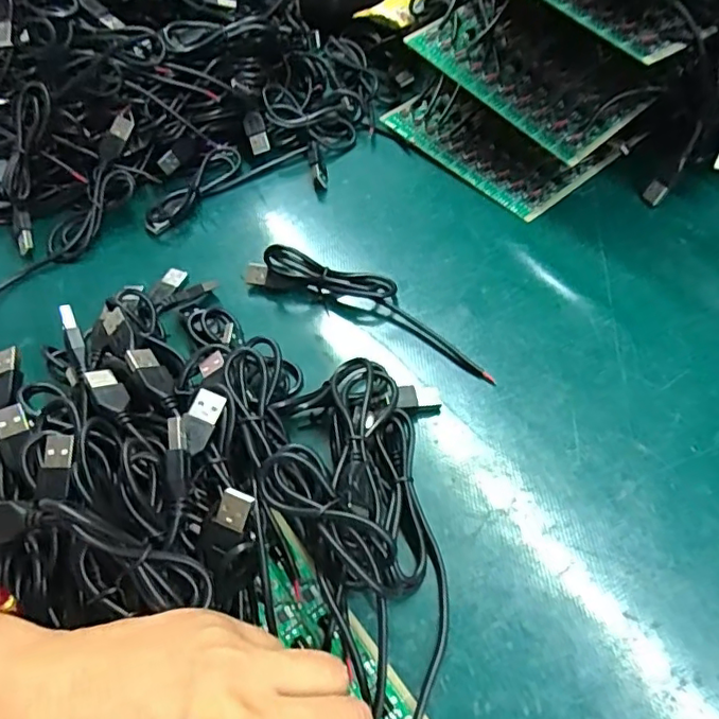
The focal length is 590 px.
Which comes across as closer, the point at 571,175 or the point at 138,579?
the point at 138,579

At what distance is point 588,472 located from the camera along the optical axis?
281 millimetres

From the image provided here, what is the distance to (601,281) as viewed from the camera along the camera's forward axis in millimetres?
346

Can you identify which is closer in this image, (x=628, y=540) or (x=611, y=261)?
(x=628, y=540)

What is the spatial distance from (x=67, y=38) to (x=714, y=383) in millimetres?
424

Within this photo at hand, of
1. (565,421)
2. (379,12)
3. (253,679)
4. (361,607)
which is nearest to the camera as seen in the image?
(253,679)

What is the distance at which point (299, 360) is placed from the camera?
32.7 centimetres

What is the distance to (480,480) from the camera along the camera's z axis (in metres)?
0.283

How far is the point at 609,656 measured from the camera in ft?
0.777

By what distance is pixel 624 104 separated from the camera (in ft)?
1.217

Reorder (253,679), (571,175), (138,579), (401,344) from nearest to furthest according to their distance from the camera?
(253,679) → (138,579) → (401,344) → (571,175)

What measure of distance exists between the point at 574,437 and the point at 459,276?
0.387 feet

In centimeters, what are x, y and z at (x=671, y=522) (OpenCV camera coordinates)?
(14.0, 7.3, 26.5)

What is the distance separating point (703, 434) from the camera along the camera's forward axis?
0.287 m

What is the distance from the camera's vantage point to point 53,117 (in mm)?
374

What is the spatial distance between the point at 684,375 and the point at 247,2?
0.370 meters

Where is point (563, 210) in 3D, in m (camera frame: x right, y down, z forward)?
(0.132, -0.096, 0.383)

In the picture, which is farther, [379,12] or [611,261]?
[379,12]

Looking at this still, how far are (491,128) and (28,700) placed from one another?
40.6 centimetres

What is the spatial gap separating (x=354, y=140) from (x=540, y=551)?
315 millimetres

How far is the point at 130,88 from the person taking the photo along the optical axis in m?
0.380

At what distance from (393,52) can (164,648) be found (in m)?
0.464

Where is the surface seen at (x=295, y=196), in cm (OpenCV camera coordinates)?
(-4.4, -11.2, 40.7)
